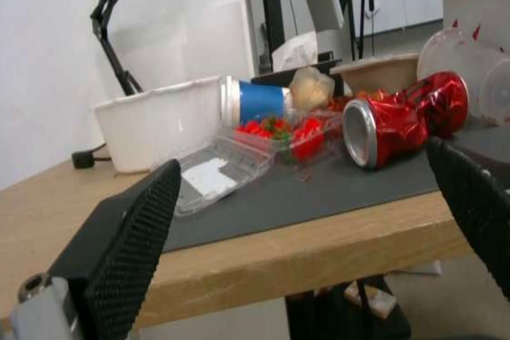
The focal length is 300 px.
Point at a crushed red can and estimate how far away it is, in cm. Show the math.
Position in the image: (391, 127)
Opposite edges: (344, 140), (467, 100)
Size in the image = √((467 − 344)² + (140 − 100)²) = 129 px
Actual size ≈ 13.2 cm
Distance from the camera = focal length × actual size ÷ size in the image = 300 × 13.2 ÷ 129 = 30.7 cm
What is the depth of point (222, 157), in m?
0.411
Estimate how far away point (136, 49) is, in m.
0.816
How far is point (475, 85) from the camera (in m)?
0.339
